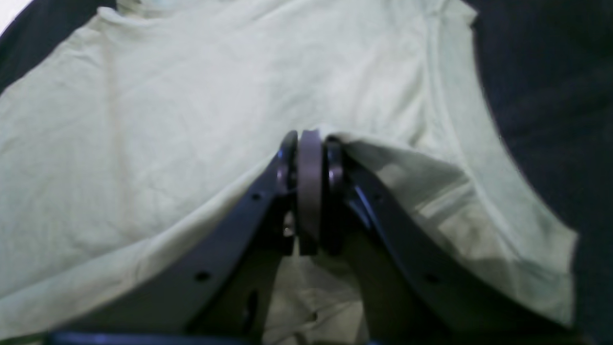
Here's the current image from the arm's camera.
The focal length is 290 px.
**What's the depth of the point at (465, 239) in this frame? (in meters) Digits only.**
0.150

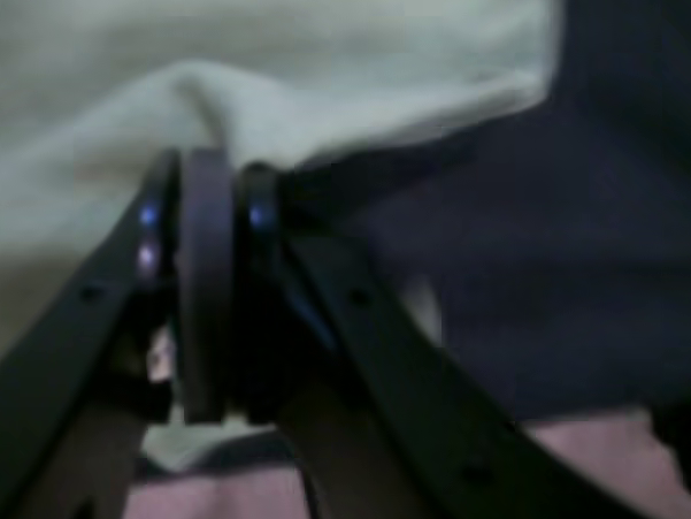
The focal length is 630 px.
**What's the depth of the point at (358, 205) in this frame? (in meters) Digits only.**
0.203

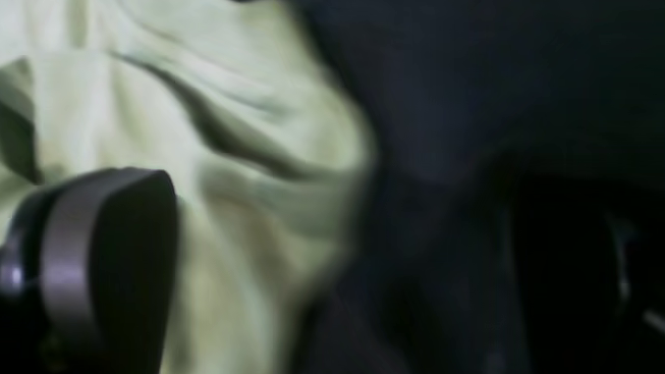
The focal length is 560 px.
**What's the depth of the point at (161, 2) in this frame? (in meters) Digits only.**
0.179

